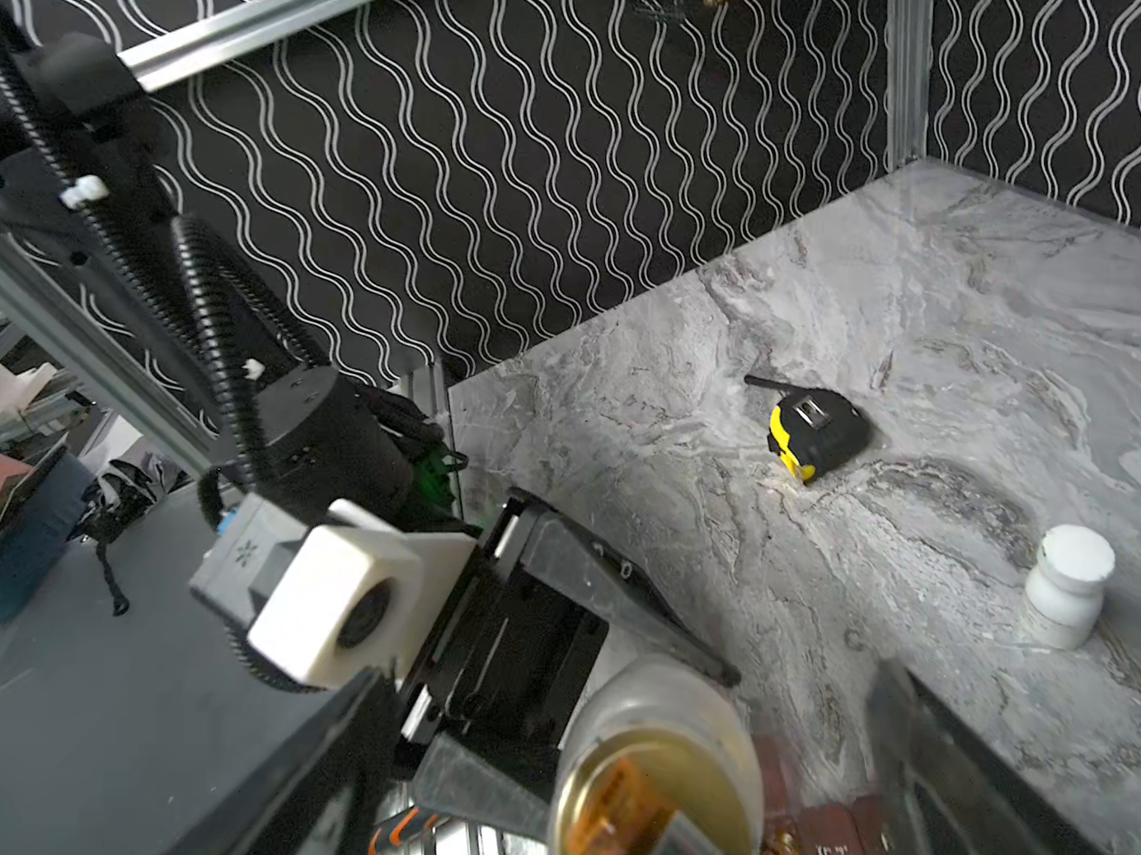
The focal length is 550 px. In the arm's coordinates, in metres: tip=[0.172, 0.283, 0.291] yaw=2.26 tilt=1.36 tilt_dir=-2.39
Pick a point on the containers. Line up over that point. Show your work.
Containers: pixel (835, 841)
Spot straight below the gripper: (651, 739)
Offset right in the picture ≈ 0.037 m
Offset up in the picture ≈ 0.036 m (measured parallel to the ground, though from here the point appears below the landing spot)
Picture right, in the arm's axes = (cos(yaw), sin(yaw)) = (cos(2.26), sin(2.26)) = (-0.636, 0.772)
Picture up, in the arm's axes = (-sin(yaw), cos(yaw)) = (-0.772, -0.636)
Move = offset right * picture right + offset up * picture up = 0.037 * (-0.636, 0.772) + 0.036 * (-0.772, -0.636) = (-0.051, 0.006) m
Goal = tip + move = (0.172, 0.283) + (-0.051, 0.006) = (0.121, 0.289) m
Distance to move = sqrt((-0.051)^2 + 0.006^2) = 0.051 m
Already lined up (within 0.02 m)? 0.051 >= 0.02, so no
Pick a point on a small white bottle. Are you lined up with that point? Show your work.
Small white bottle: pixel (1066, 586)
Spot straight below the gripper: (651, 739)
Offset right in the picture ≈ 0.179 m
Offset up in the picture ≈ 0.117 m
Picture right, in the arm's axes = (cos(yaw), sin(yaw)) = (cos(2.26), sin(2.26)) = (-0.636, 0.772)
Picture up, in the arm's axes = (-sin(yaw), cos(yaw)) = (-0.772, -0.636)
Move = offset right * picture right + offset up * picture up = 0.179 * (-0.636, 0.772) + 0.117 * (-0.772, -0.636) = (-0.204, 0.064) m
Goal = tip + move = (0.172, 0.283) + (-0.204, 0.064) = (-0.032, 0.347) m
Distance to move = sqrt((-0.204)^2 + 0.064^2) = 0.214 m
Lined up (within 0.02 m)? 0.214 >= 0.02, so no
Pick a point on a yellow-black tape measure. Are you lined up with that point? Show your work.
Yellow-black tape measure: pixel (813, 427)
Spot straight below the gripper: (651, 739)
Offset right in the picture ≈ 0.090 m
Offset up in the picture ≈ 0.282 m
Picture right, in the arm's axes = (cos(yaw), sin(yaw)) = (cos(2.26), sin(2.26)) = (-0.636, 0.772)
Picture up, in the arm's axes = (-sin(yaw), cos(yaw)) = (-0.772, -0.636)
Move = offset right * picture right + offset up * picture up = 0.090 * (-0.636, 0.772) + 0.282 * (-0.772, -0.636) = (-0.275, -0.110) m
Goal = tip + move = (0.172, 0.283) + (-0.275, -0.110) = (-0.103, 0.173) m
Distance to move = sqrt((-0.275)^2 + (-0.110)^2) = 0.296 m
Lined up (within 0.02 m)? 0.296 >= 0.02, so no
